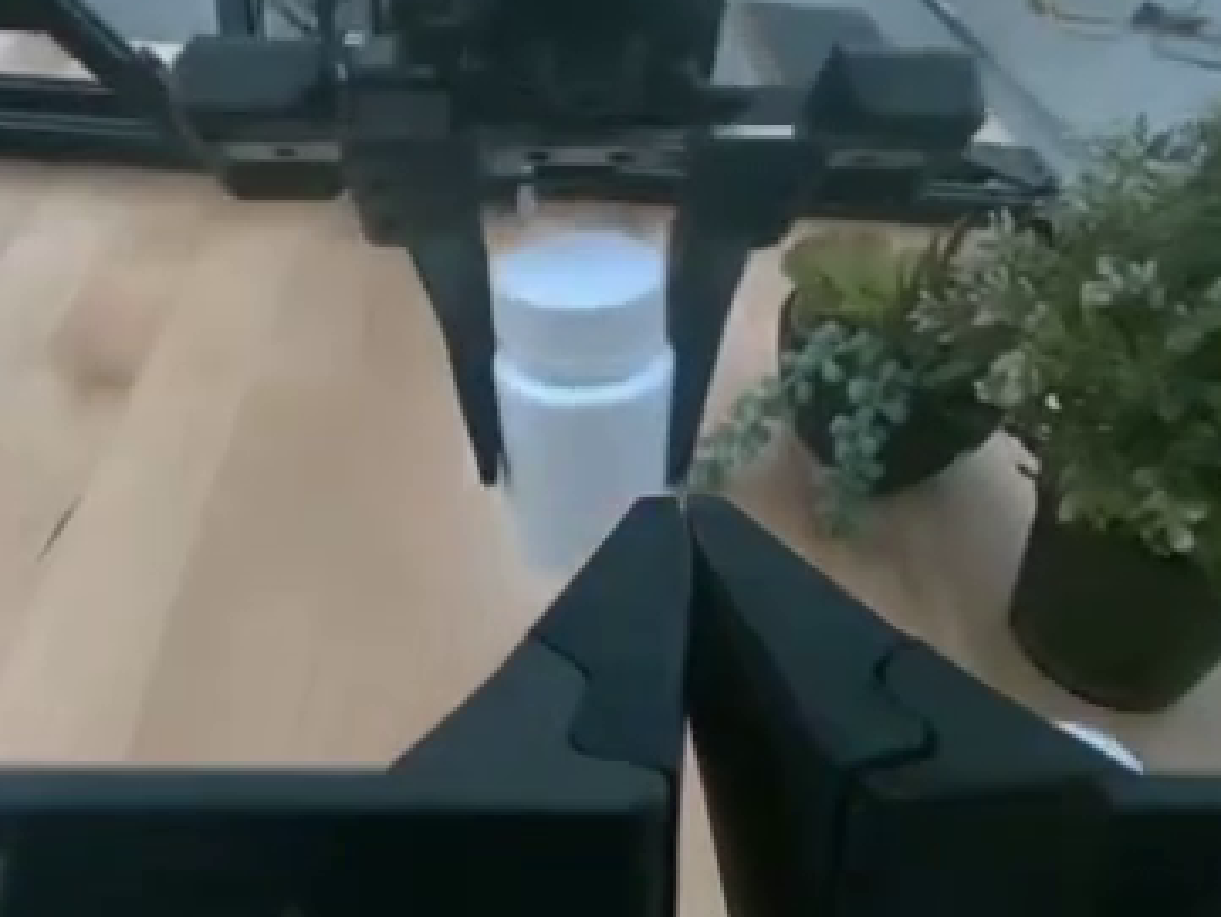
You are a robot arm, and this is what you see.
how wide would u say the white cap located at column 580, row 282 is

1.4in

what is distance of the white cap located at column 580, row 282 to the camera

9.1in

